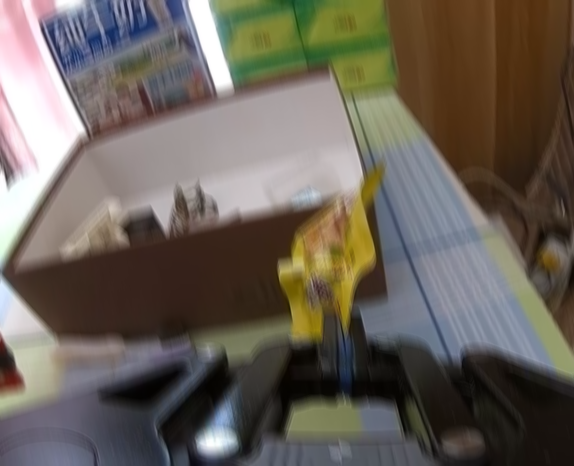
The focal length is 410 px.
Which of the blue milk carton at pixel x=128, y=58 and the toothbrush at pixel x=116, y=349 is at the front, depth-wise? The toothbrush
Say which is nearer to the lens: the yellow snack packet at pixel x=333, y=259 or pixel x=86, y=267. The yellow snack packet at pixel x=333, y=259
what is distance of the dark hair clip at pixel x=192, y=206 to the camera 512 mm
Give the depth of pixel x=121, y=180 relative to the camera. 547 mm
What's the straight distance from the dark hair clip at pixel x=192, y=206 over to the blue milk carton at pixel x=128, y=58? 267 mm
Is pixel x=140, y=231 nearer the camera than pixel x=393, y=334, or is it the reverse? Pixel x=393, y=334
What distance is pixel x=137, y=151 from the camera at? 517 mm
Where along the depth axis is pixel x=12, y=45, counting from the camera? 1284 mm
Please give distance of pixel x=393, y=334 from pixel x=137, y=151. 388 mm
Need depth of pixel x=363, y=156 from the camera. 504 mm
